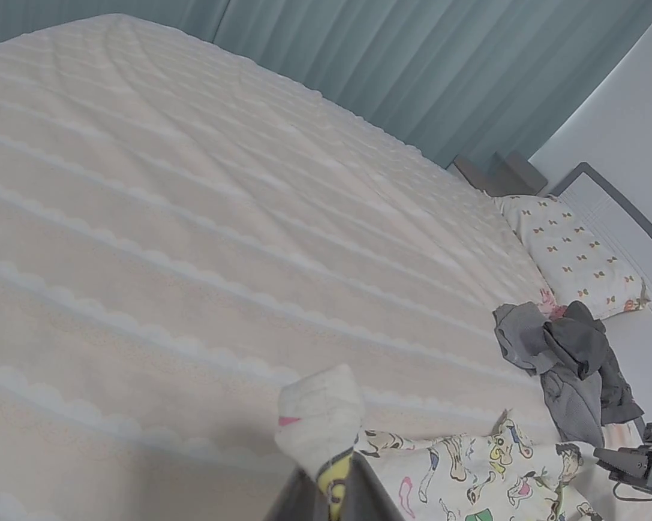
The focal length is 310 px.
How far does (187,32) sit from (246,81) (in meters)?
0.588

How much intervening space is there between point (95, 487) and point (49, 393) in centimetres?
7.1

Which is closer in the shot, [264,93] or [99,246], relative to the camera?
[99,246]

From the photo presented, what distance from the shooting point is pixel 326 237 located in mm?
438

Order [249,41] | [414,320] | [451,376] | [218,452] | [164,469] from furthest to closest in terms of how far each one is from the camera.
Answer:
[249,41] → [414,320] → [451,376] → [218,452] → [164,469]

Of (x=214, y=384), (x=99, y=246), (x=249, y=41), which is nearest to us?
(x=214, y=384)

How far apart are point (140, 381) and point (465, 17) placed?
1.600 meters

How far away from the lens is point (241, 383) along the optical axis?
23.7cm

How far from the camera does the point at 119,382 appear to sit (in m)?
0.188

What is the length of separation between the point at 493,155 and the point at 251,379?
1847mm

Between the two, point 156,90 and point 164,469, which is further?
point 156,90

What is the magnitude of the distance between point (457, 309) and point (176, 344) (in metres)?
0.430

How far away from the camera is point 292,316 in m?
0.312

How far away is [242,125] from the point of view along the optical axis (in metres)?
0.559

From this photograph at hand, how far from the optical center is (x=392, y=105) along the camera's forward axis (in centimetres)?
134.1

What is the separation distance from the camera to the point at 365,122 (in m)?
1.082

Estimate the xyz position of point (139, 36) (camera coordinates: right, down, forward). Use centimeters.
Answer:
(-51.7, -64.0, 69.4)

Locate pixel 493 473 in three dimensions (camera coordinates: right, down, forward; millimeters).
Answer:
(173, 215, 250)

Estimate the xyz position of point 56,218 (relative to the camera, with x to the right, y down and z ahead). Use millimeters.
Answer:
(-260, -46, 244)

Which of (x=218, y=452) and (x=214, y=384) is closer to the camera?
(x=218, y=452)

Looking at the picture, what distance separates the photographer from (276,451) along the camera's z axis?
21.0cm

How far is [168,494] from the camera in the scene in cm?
15.5

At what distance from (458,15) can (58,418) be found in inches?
64.39
